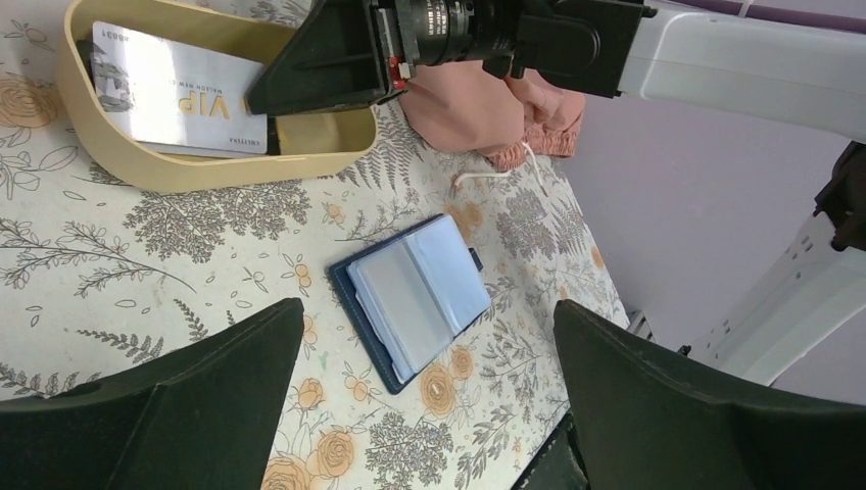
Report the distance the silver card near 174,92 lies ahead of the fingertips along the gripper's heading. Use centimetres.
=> 13.3
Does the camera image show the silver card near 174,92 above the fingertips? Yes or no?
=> Yes.
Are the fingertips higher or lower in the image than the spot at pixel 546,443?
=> Higher.
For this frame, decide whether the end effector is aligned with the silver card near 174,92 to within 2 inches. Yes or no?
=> No.
